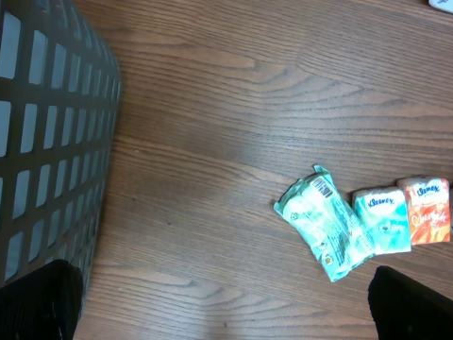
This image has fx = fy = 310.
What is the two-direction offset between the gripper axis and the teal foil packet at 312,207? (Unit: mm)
It's 104 mm to the right and 123 mm down.
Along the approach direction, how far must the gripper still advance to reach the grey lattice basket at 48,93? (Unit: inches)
4.0 in ahead.
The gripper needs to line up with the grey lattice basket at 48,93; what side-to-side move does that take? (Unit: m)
0.098 m to the left, roughly.
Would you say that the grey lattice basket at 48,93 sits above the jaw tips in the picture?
Yes.
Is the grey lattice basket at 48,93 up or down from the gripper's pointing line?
The gripper should go up.
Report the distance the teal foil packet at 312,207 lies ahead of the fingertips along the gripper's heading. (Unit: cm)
It's 23.2 cm.
